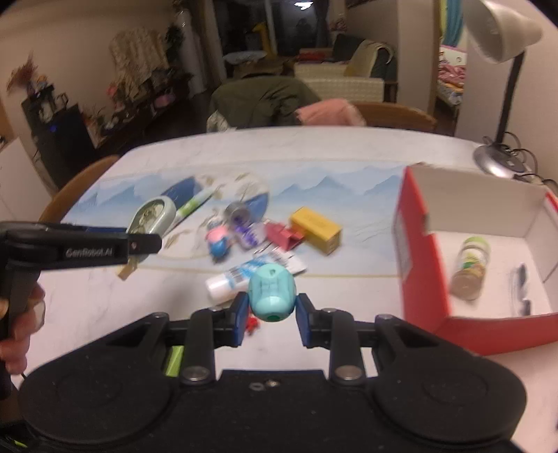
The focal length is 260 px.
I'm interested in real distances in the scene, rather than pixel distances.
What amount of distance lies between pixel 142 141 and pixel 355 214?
3.222m

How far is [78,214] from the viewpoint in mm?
528

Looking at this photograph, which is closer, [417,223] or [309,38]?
[417,223]

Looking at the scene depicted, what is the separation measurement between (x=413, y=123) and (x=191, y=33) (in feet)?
15.041

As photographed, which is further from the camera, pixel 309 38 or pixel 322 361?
pixel 309 38

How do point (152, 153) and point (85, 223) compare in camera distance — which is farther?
point (152, 153)

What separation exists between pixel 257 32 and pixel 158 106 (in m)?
2.267

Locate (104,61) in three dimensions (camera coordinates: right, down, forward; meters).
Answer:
(-2.144, -2.234, 2.169)

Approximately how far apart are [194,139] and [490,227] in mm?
746

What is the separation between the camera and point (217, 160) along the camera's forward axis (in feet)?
1.901

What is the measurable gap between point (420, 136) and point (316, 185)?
376 mm

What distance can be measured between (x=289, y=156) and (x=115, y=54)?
351.6cm

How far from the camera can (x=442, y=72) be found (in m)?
2.572

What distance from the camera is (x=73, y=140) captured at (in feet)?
5.730

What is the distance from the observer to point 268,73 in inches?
112.89

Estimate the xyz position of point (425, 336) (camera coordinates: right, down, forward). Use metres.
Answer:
(0.052, 0.033, 0.073)

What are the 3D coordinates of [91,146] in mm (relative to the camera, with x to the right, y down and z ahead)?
(-1823, -922, 2010)

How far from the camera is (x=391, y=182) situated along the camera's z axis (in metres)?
0.446

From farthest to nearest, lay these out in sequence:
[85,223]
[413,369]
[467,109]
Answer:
[467,109] > [85,223] > [413,369]

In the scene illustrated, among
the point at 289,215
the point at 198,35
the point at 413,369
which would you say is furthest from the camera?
the point at 198,35

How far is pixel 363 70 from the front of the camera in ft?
5.723

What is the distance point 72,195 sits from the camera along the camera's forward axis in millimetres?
597

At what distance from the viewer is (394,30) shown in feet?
4.564
